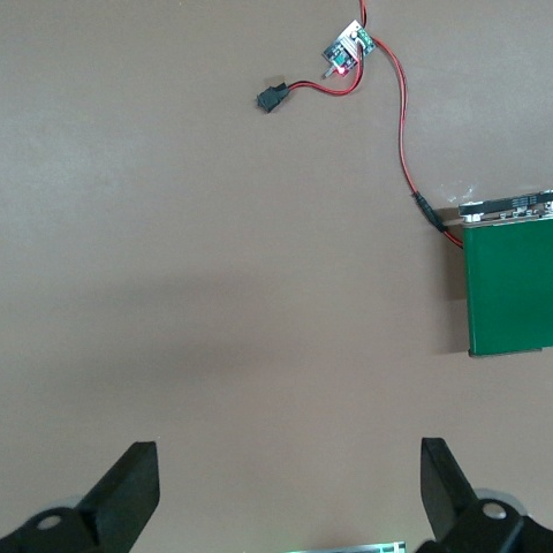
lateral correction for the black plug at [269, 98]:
left
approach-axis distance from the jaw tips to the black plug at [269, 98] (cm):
36.7
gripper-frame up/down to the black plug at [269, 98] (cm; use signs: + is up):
24.0
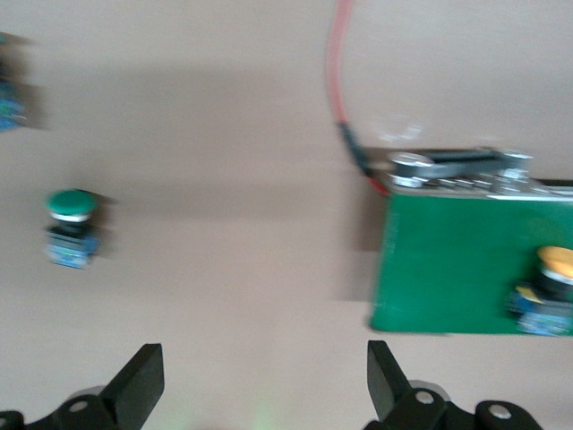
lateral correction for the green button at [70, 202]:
left
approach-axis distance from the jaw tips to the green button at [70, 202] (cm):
18.0
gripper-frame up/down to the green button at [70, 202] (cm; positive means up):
6.3
